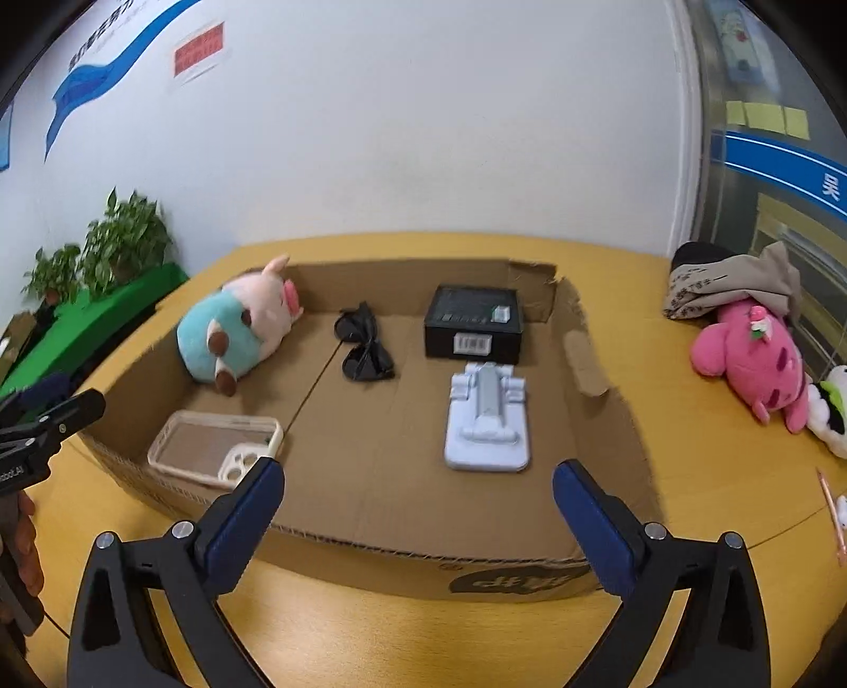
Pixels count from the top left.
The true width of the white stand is 6.8 centimetres.
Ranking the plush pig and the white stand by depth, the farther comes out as the plush pig.
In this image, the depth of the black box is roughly 31.8 centimetres.
